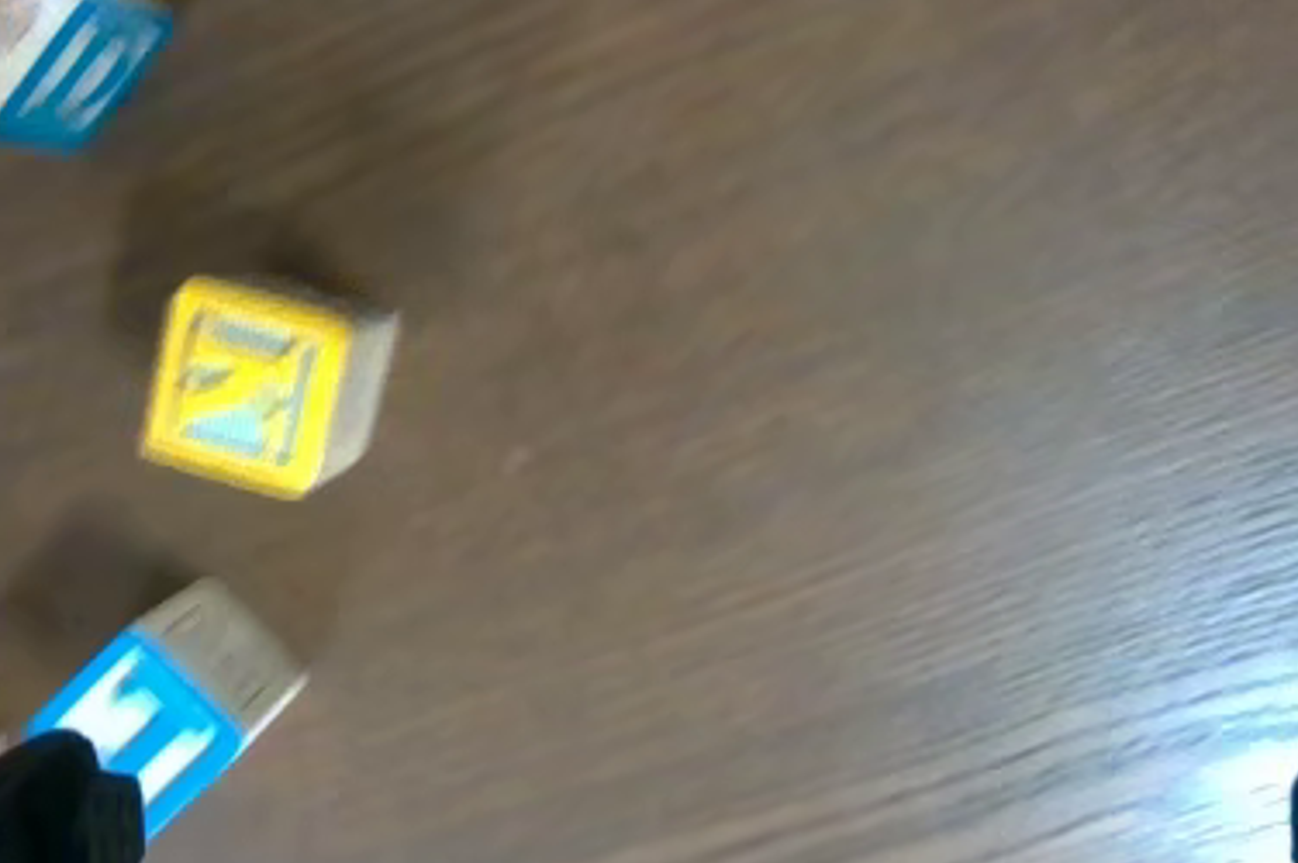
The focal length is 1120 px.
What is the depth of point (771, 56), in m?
0.208
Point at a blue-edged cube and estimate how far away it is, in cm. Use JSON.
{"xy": [191, 685], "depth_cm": 19.9}
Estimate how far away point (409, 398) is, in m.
0.220
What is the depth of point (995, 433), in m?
0.216
